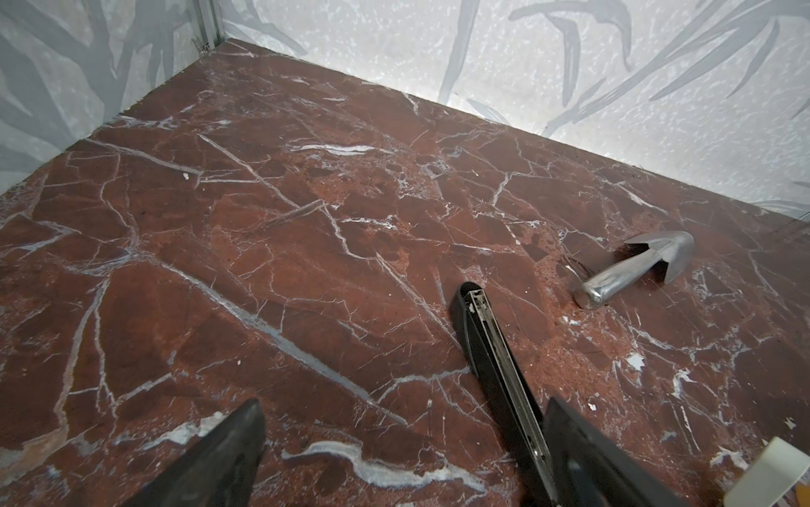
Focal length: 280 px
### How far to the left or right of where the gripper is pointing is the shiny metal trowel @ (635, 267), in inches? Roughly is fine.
For the shiny metal trowel @ (635, 267): 10 in right.

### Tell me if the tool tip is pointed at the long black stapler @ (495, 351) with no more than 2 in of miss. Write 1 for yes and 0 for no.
0

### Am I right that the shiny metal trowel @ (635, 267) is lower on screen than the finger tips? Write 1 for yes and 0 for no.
0.

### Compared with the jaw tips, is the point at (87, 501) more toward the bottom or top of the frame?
The point at (87, 501) is nearer the bottom of the frame than the jaw tips.

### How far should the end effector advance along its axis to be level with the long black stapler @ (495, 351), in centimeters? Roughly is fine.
Roughly 9 cm.

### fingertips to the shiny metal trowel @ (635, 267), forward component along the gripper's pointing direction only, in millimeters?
198 mm along the approach axis.

